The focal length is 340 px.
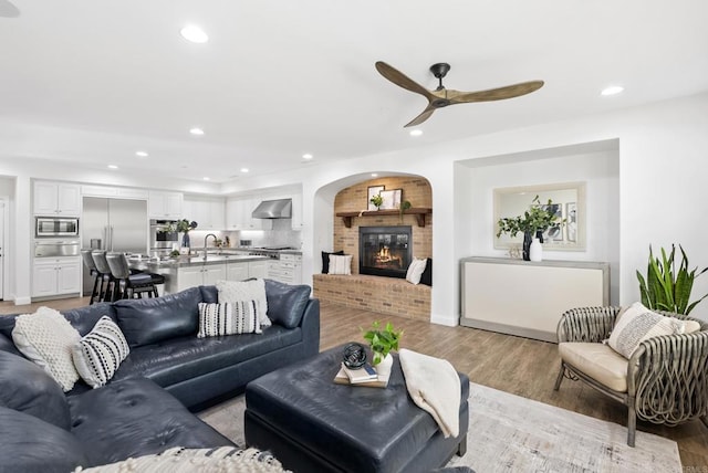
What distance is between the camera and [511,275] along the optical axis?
432 centimetres

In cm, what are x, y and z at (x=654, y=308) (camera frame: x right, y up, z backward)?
(268, -65, -307)

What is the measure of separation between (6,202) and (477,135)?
824cm

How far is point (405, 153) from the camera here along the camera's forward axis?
5.23m

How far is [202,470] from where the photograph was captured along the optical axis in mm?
860

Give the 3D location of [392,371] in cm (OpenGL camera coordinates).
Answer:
(23, -83, -212)

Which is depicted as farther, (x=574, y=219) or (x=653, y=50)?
(x=574, y=219)

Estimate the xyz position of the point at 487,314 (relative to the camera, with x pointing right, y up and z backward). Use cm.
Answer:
(174, -102, -451)

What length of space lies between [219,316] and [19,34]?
2282 mm

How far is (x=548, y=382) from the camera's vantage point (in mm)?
2982

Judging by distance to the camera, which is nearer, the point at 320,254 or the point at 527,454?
the point at 527,454

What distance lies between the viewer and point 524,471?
1896 mm

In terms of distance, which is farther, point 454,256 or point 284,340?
point 454,256

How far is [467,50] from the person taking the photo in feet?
7.80

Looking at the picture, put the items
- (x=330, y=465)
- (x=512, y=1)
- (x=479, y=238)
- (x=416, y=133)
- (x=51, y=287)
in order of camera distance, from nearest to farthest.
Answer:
1. (x=330, y=465)
2. (x=512, y=1)
3. (x=416, y=133)
4. (x=479, y=238)
5. (x=51, y=287)

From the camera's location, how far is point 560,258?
4.50 meters

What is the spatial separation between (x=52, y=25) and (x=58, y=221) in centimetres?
587

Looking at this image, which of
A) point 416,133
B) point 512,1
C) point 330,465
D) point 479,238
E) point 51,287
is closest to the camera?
point 330,465

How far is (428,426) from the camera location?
66.6 inches

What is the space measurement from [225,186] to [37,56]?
21.0 feet

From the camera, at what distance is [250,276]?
5719 millimetres

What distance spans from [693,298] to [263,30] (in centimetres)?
430

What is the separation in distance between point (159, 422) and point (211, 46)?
227cm
